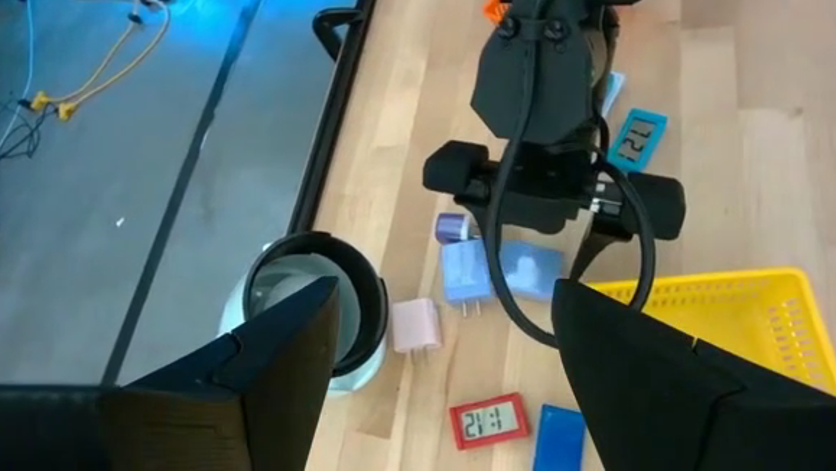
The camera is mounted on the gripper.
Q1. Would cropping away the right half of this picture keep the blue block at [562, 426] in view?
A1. no

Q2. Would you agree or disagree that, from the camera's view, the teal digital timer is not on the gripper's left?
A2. agree

